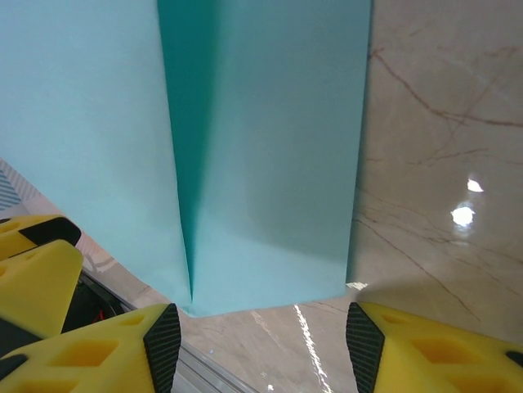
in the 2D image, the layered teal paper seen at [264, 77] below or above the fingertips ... above
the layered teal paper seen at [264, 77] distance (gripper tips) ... 7 cm
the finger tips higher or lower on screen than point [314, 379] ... higher
